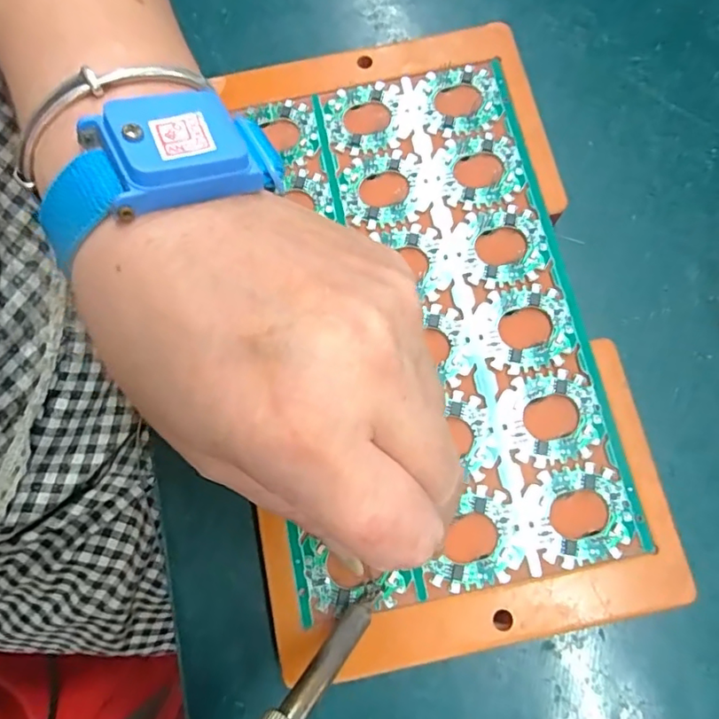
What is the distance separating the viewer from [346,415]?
0.361 feet

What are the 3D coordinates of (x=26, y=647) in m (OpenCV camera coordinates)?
(-0.206, 0.178, 0.335)

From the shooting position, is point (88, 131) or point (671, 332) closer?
point (88, 131)

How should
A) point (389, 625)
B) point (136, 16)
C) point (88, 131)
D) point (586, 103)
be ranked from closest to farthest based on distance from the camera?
point (88, 131) → point (136, 16) → point (389, 625) → point (586, 103)

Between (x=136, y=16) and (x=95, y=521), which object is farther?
(x=95, y=521)

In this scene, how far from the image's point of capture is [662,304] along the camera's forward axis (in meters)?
0.214

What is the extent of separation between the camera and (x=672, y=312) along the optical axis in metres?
0.214

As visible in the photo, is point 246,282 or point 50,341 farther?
point 50,341

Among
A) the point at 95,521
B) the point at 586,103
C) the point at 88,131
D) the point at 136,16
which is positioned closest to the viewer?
the point at 88,131

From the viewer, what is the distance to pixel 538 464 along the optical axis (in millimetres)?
188

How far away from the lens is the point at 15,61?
0.155 m

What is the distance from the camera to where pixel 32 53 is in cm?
15.0

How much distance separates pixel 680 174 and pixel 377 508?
207 mm

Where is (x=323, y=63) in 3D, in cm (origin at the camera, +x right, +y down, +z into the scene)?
(-1.5, -12.7, 22.8)

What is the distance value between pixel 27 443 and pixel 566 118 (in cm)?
29.3

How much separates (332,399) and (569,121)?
198 millimetres

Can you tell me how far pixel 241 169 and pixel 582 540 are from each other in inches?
6.27

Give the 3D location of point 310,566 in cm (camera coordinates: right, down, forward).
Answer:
(-1.6, 7.0, 18.2)

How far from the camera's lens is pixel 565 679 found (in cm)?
18.7

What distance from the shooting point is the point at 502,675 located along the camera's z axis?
189mm

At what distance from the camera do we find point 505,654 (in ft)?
0.623

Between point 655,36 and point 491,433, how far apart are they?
0.203 metres

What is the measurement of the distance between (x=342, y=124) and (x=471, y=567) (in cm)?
17.7
